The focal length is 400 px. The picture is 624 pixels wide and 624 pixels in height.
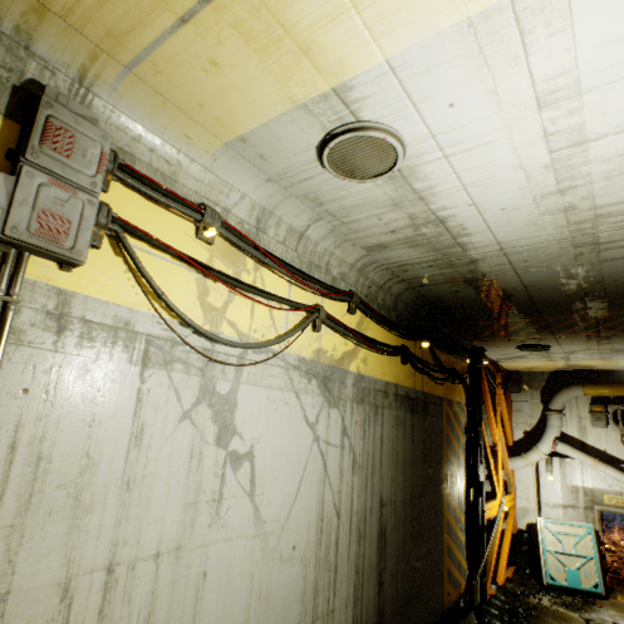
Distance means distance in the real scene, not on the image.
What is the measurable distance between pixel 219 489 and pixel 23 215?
2993 mm

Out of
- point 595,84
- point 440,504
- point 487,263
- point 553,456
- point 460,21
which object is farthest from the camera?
point 553,456

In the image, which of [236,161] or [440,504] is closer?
[236,161]

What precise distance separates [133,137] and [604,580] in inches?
718

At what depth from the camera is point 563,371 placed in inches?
605

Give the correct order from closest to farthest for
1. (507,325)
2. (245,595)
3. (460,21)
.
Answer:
1. (460,21)
2. (245,595)
3. (507,325)

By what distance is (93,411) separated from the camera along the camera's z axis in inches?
122

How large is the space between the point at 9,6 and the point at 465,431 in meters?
11.5

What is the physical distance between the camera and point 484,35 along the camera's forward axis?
9.16 feet

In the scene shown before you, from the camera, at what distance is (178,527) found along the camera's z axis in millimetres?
3615

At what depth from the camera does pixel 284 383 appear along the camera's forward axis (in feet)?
16.5

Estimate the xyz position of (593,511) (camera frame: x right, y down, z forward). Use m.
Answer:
(9.57, 6.83, 14.00)

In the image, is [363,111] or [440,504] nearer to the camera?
[363,111]

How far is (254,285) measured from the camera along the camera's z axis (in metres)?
4.75

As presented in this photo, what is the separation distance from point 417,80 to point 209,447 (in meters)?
3.74

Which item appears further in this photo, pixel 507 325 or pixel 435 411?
pixel 507 325

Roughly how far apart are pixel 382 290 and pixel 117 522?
550 cm

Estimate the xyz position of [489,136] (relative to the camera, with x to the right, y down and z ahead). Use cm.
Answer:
(158, -157, 370)

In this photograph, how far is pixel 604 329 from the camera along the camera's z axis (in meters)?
9.52

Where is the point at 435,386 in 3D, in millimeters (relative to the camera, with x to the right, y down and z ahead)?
(2805, 1710, 9320)

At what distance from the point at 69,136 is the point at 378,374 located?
5648 millimetres

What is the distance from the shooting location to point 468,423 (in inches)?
432

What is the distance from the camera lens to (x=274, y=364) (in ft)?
16.1
